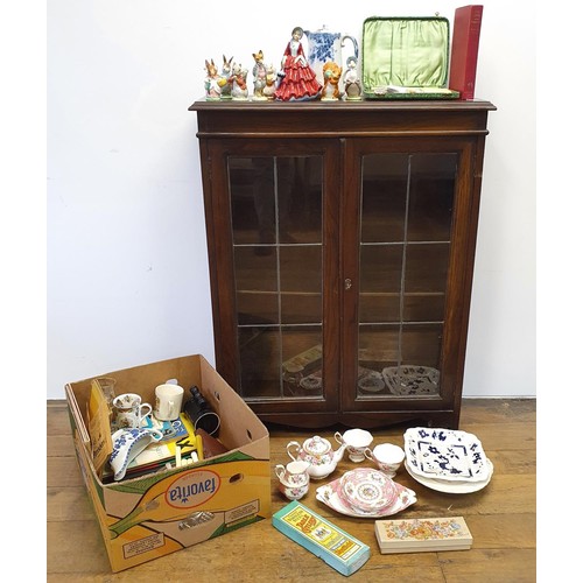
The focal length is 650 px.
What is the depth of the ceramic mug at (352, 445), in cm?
205.7
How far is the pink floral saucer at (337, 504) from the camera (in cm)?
182.8
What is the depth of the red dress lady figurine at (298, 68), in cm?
188.4
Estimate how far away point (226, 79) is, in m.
1.90
